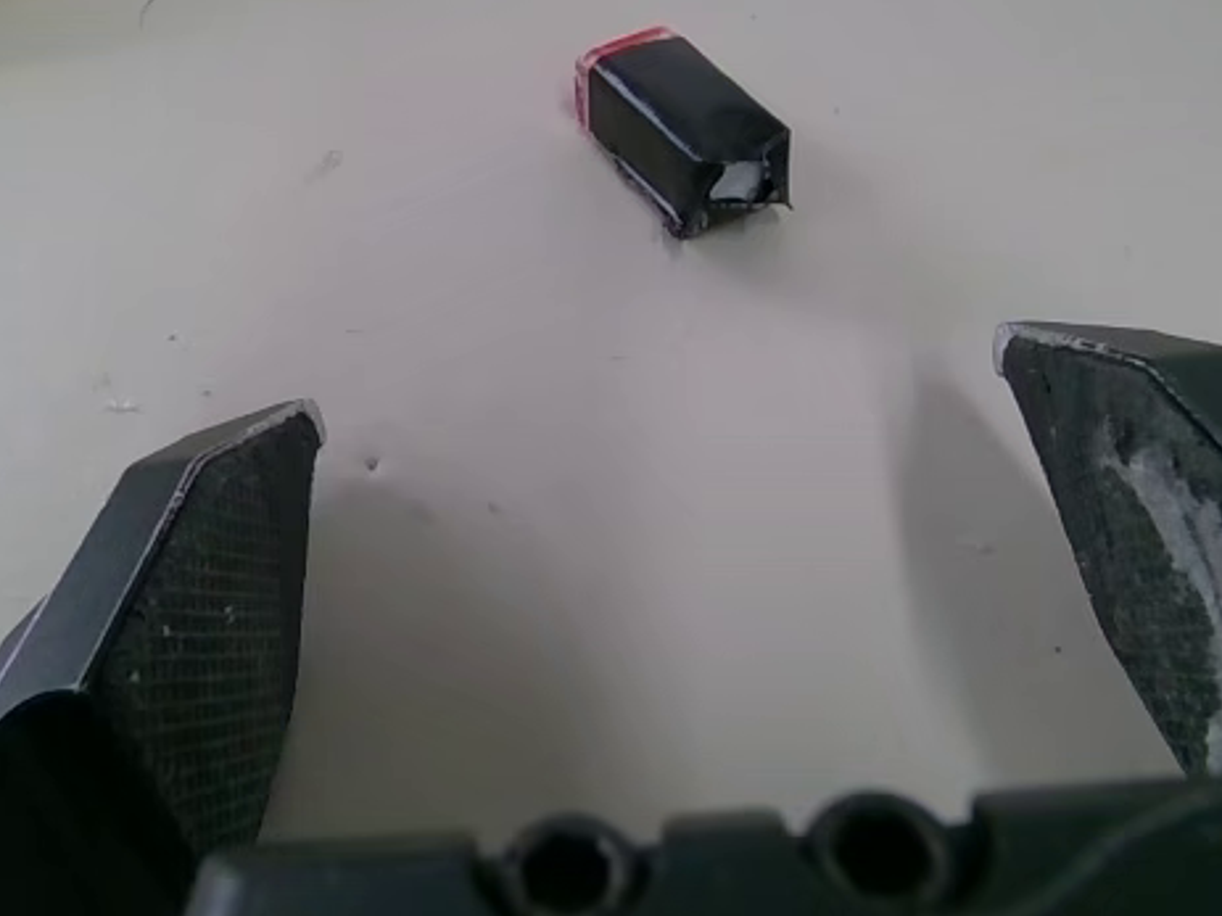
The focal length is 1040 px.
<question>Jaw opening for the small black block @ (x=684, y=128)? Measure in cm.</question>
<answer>1.8 centimetres.</answer>
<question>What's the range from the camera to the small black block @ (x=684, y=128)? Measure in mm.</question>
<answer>123 millimetres.</answer>
